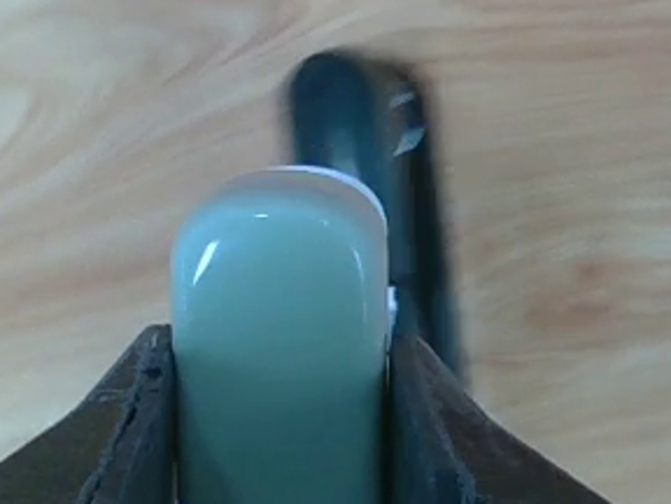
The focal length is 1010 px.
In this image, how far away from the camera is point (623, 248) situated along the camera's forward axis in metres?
0.299

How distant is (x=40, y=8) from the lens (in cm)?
35.1

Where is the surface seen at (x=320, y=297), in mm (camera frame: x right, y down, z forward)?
(-2, 6, 125)

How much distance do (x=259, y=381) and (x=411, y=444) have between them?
22 mm

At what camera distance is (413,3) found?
0.316 m

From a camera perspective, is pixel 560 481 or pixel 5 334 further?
pixel 5 334

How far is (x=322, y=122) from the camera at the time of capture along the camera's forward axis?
26.1 centimetres

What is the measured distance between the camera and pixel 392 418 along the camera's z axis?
0.131 metres

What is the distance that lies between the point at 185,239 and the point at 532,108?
0.201 metres

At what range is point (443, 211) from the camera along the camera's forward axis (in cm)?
31.0

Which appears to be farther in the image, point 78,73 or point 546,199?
point 78,73

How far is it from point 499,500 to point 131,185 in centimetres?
27.0

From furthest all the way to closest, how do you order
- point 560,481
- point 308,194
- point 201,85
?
1. point 201,85
2. point 308,194
3. point 560,481

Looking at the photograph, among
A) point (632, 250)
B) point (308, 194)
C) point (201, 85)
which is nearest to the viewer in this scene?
point (308, 194)

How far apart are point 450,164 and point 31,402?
166 mm

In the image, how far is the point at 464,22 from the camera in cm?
31.2

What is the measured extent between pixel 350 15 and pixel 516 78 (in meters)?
0.057

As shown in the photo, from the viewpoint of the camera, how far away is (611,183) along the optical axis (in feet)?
0.986

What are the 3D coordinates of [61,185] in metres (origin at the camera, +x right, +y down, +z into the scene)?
(-0.095, -0.023, 0.347)

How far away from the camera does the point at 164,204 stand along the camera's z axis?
0.337m

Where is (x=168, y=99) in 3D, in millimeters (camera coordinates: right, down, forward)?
(-56, -51, 337)

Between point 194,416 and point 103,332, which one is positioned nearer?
point 194,416
